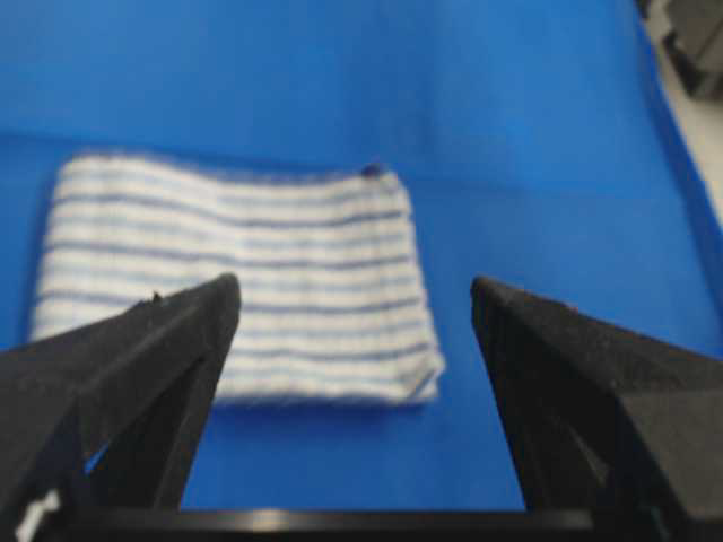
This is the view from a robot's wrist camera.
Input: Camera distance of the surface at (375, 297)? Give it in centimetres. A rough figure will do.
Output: 37
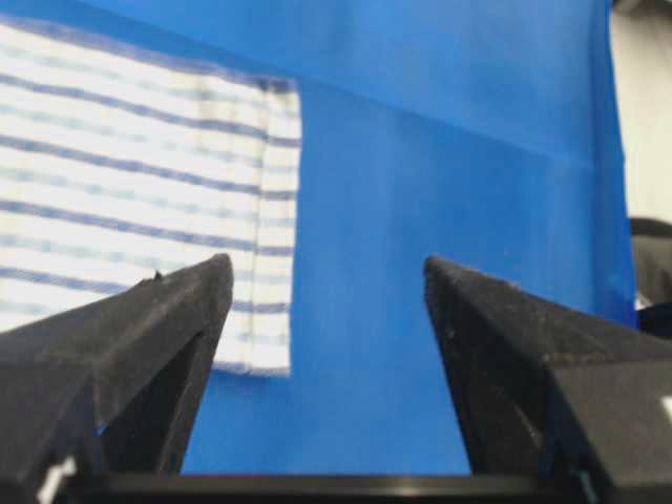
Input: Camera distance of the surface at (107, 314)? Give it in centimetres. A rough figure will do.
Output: 11
